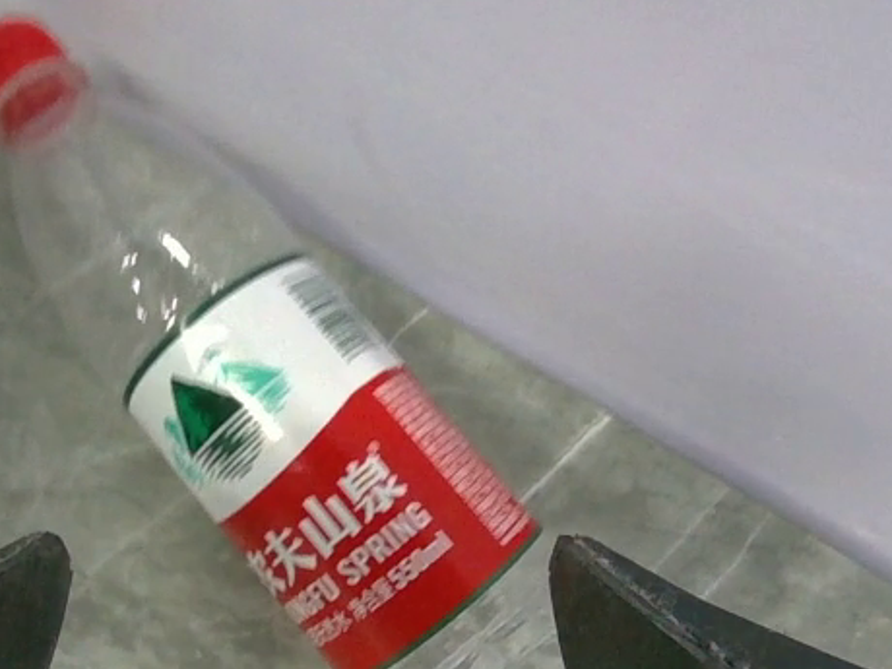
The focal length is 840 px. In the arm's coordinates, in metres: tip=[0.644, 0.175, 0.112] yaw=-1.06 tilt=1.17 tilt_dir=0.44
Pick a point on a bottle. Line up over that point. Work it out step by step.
Bottle: at (390, 541)
Spot straight below the gripper: (279, 594)
Offset right in the picture ≈ 0.023 m
Offset up in the picture ≈ 0.010 m
Picture right, in the arm's axes = (cos(yaw), sin(yaw)) = (cos(-1.06), sin(-1.06)) = (0.489, -0.872)
Picture up, in the arm's axes = (-sin(yaw), cos(yaw)) = (0.872, 0.489)
Move = offset right * picture right + offset up * picture up = 0.023 * (0.489, -0.872) + 0.010 * (0.872, 0.489) = (0.020, -0.015) m
New position = tip + move = (0.644, 0.175) + (0.020, -0.015) = (0.664, 0.160) m
Distance to move = sqrt(0.020^2 + (-0.015)^2) = 0.025 m
Already lined up (within 0.02 m)? 0.025 >= 0.02, so no
